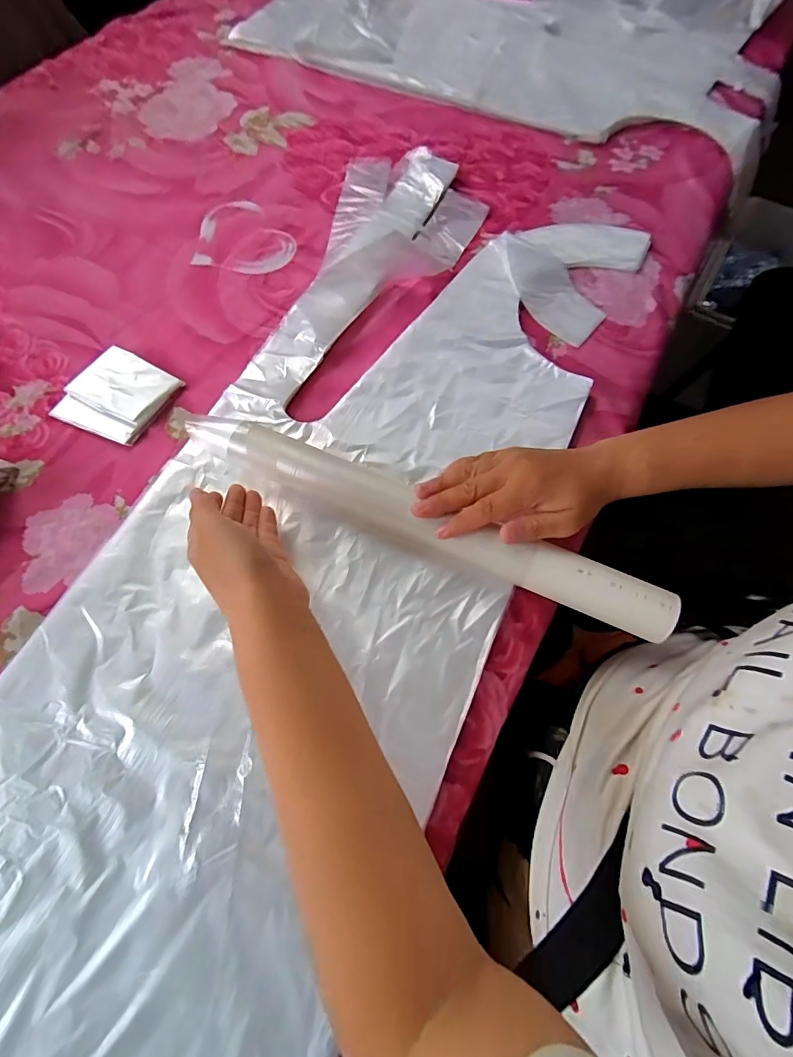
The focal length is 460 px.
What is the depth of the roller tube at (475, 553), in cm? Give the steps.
Opposite edges: (190, 424), (674, 629)
True size ≈ 41.2 cm
Apparent size = √((674 - 190)² + (629 - 424)²) = 526 px
Distance from the camera = focal length · true size / apparent size = 460 · 41.2 / 526 = 36.0 cm
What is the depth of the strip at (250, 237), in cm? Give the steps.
Opposite edges: (197, 242), (296, 241)
True size ≈ 11.5 cm
Apparent size = √((296 - 197)² + (242 - 241)²) = 99 px
Distance from the camera = focal length · true size / apparent size = 460 · 11.5 / 99 = 53.4 cm
